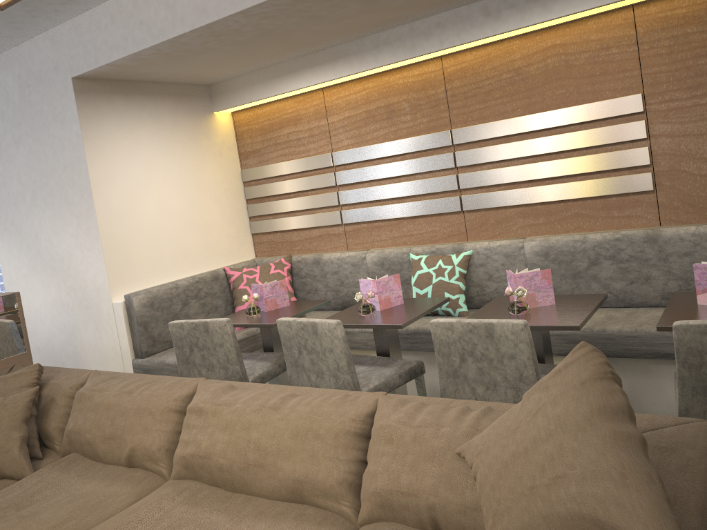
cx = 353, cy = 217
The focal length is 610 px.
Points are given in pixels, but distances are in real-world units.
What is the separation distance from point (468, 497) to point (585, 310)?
1.24 metres

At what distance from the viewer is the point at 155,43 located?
318 centimetres

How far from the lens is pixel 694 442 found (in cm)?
137

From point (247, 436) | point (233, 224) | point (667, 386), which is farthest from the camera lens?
point (233, 224)

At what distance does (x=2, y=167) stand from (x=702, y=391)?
4277 millimetres

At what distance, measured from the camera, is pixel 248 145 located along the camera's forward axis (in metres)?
4.64

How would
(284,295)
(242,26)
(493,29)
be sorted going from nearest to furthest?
(242,26), (493,29), (284,295)

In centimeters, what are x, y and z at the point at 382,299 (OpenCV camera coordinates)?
(14, 41, 307)

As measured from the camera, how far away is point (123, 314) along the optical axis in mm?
3663

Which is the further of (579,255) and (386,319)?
(579,255)

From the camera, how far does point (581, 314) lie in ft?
7.97

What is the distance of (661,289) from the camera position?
119 inches

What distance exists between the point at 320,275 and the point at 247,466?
235 centimetres

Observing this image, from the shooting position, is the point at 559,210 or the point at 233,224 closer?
the point at 559,210

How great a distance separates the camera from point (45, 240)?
13.2ft

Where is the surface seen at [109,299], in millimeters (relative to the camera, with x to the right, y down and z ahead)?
(-1484, 500, 3710)

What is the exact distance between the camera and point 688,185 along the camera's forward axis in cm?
306

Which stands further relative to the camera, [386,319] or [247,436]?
[386,319]

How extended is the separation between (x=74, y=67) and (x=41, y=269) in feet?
4.62

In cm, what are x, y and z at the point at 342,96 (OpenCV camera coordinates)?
(-8, -81, 412)

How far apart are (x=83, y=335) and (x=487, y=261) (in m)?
2.58

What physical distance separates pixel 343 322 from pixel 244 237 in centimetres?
195

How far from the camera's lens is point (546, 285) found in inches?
104
